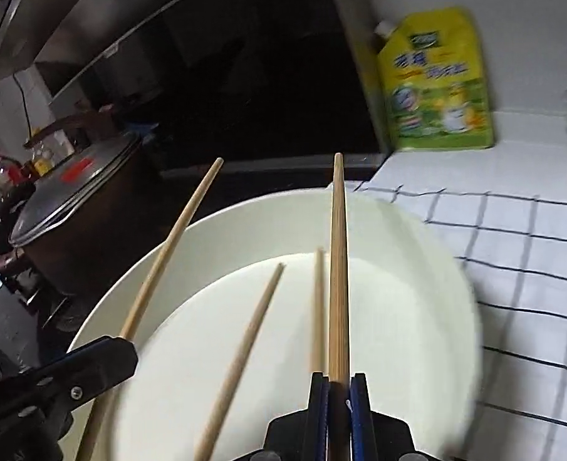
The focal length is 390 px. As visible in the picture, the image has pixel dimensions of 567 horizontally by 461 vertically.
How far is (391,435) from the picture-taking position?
8.2 cm

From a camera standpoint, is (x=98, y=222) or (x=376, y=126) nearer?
(x=98, y=222)

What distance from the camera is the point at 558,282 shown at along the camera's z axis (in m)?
0.23

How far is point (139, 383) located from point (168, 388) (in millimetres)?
35

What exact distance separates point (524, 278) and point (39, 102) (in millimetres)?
1337

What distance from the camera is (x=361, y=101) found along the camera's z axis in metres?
0.43

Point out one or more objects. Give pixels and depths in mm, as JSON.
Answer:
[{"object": "yellow-green pouch", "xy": [435, 85], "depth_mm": 413}]

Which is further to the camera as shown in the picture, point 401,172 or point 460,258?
point 401,172

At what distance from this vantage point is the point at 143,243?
381 mm

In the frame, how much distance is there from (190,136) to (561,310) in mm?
609

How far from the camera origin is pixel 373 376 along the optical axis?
0.696 ft

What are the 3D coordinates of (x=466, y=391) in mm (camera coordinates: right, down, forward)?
(71, 61, 128)

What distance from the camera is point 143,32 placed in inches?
21.30

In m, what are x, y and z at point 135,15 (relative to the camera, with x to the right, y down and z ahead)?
(-0.249, -0.357, 0.525)

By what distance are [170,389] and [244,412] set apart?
75 mm

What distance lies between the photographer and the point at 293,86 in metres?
0.47

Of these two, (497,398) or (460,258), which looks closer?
(497,398)

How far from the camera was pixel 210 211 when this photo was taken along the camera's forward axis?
546 millimetres
